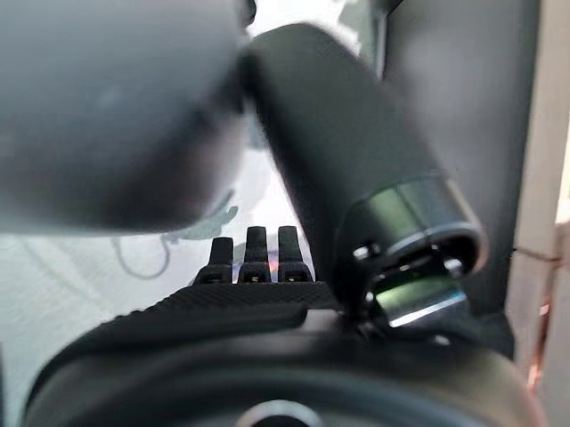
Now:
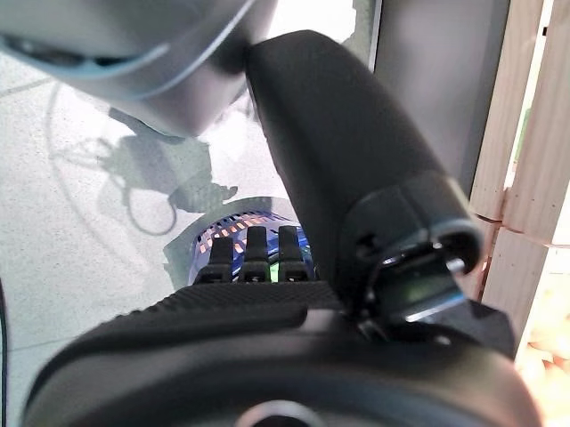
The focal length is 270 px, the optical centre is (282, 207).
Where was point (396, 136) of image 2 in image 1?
on the gripper
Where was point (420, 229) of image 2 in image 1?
on the gripper
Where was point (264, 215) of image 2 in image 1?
hidden
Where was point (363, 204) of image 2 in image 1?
on the gripper
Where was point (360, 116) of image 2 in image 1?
on the gripper
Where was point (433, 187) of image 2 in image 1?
on the gripper
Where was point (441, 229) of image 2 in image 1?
on the gripper
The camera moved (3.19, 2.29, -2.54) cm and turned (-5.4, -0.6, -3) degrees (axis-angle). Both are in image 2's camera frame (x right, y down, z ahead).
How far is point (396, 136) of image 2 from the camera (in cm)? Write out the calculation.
Same point in image 1: it moves with the camera, so can't triangulate
Estimated depth ≈ 6.6 cm
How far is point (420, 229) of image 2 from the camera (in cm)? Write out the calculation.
Same point in image 1: it moves with the camera, so can't triangulate
Estimated depth ≈ 5.3 cm
